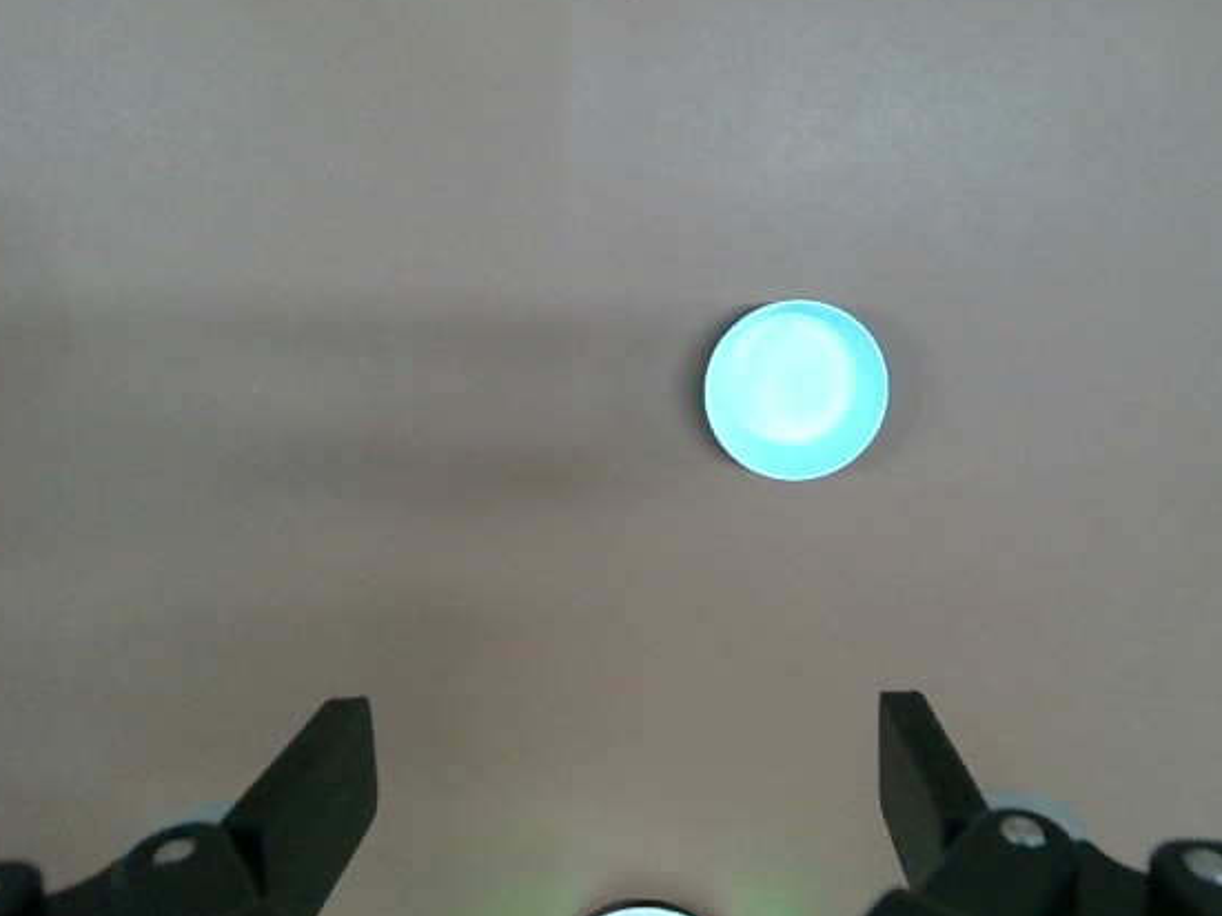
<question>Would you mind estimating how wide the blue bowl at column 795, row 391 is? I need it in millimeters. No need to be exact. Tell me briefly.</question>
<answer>roughly 122mm</answer>
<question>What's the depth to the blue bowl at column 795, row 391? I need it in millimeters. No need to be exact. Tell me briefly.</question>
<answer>Around 590mm.</answer>
